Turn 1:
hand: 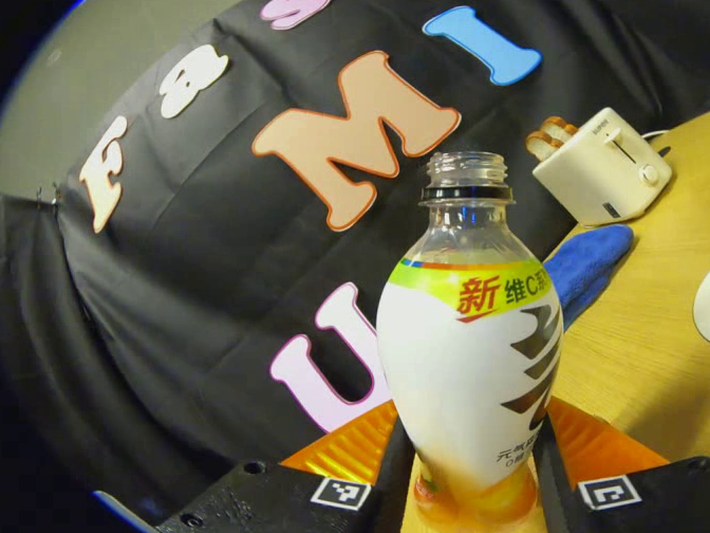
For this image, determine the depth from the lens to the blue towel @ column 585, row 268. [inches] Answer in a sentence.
The estimated depth of the blue towel @ column 585, row 268 from the camera is 13.2 inches.
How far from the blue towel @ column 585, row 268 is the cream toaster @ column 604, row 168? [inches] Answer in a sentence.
The direct distance between the cream toaster @ column 604, row 168 and the blue towel @ column 585, row 268 works out to 5.9 inches.
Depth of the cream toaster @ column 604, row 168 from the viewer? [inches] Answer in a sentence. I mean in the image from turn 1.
The estimated depth of the cream toaster @ column 604, row 168 from the camera is 12.4 inches.
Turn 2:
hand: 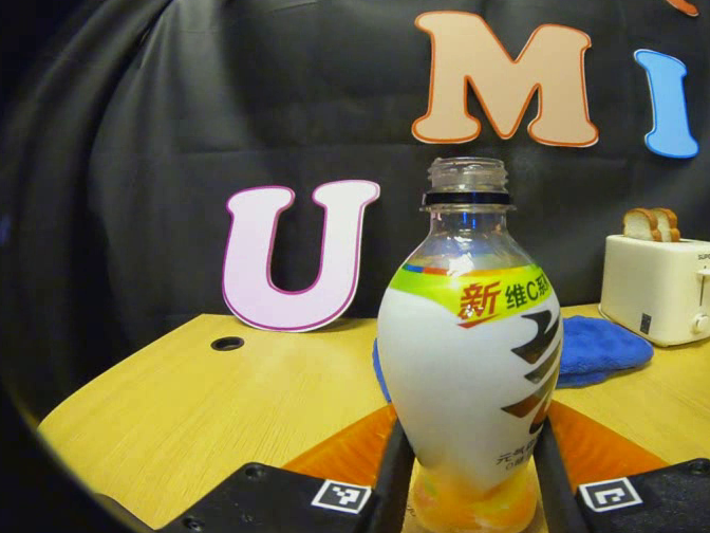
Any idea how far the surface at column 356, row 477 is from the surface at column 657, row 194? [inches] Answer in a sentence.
Taking depth into account, the surface at column 356, row 477 and the surface at column 657, row 194 are 30.7 inches apart.
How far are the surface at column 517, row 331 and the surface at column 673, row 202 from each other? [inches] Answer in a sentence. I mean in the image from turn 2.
The actual distance between the surface at column 517, row 331 and the surface at column 673, row 202 is close to 29.8 inches.
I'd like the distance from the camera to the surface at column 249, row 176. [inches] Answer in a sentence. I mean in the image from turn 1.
The camera is separated from the surface at column 249, row 176 by 27.0 inches.
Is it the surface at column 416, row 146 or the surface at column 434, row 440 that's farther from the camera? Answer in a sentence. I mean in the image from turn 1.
Of the surface at column 416, row 146 and the surface at column 434, row 440, the one with the larger depth is the surface at column 416, row 146.
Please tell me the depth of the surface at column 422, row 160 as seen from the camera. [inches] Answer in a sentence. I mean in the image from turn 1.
The surface at column 422, row 160 appears at a camera distance of 25.5 inches.
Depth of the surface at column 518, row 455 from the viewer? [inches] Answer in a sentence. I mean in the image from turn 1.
The surface at column 518, row 455 has a depth from the camera of 3.5 inches.
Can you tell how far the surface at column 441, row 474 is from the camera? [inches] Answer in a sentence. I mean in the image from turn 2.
By my estimate, the surface at column 441, row 474 is 4.0 inches from the camera.
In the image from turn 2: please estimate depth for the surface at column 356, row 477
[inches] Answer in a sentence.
By my estimate, the surface at column 356, row 477 is 3.3 inches from the camera.
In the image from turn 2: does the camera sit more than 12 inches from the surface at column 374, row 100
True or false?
True
